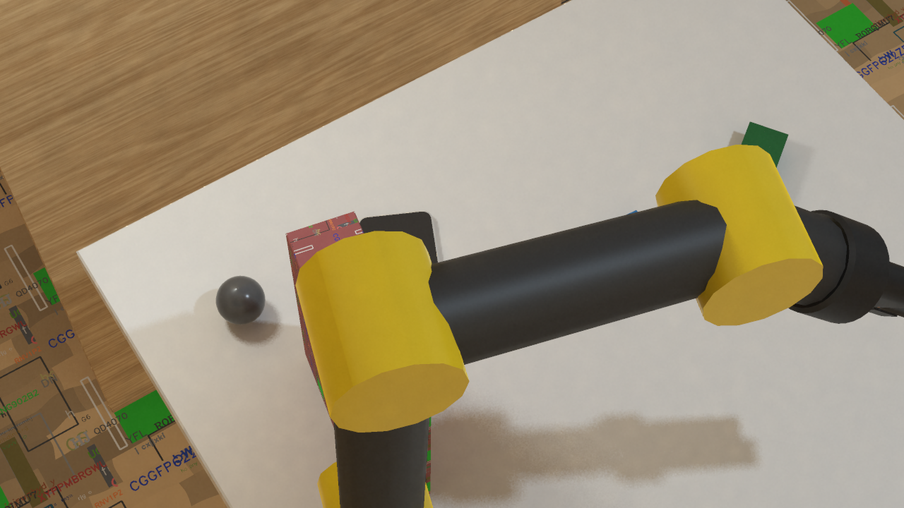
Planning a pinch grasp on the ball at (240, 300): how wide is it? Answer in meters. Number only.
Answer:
0.04
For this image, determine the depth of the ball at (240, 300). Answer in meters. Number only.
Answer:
1.29
